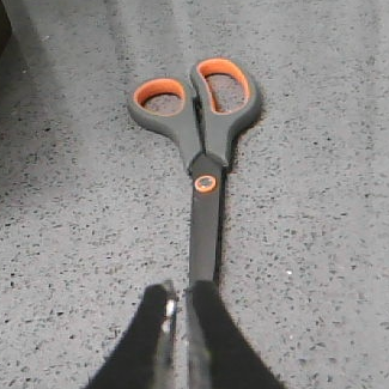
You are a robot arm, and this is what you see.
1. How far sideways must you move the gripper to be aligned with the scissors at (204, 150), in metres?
0.016m right.
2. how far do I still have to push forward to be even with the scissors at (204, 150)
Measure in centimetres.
About 19.8cm.
